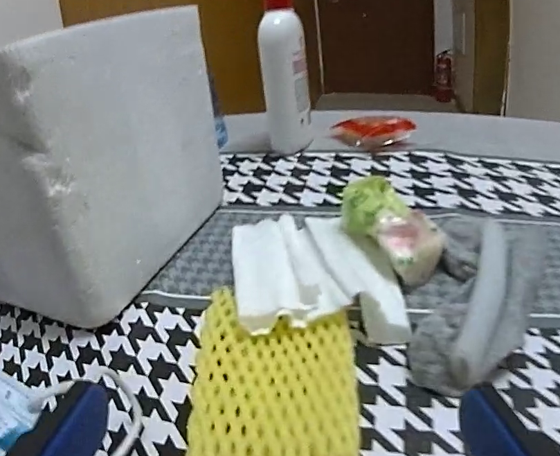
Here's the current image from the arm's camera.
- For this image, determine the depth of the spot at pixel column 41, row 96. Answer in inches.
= 6
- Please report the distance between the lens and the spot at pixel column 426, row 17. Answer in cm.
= 328
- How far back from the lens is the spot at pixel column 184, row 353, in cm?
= 21
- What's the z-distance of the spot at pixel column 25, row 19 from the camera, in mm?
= 1229
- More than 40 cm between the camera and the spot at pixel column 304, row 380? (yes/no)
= No.
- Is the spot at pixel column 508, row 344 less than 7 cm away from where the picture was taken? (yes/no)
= No.
